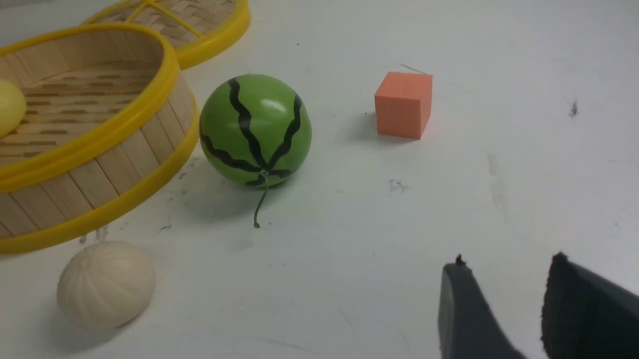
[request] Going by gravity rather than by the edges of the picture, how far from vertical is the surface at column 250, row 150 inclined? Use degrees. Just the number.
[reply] 13
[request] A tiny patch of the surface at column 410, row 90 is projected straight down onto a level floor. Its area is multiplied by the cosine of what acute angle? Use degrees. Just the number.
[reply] 2
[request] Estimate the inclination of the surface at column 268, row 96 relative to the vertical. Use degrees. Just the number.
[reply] 59
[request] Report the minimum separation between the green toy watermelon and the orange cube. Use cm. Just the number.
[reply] 5.5
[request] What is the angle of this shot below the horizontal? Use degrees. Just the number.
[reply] 43
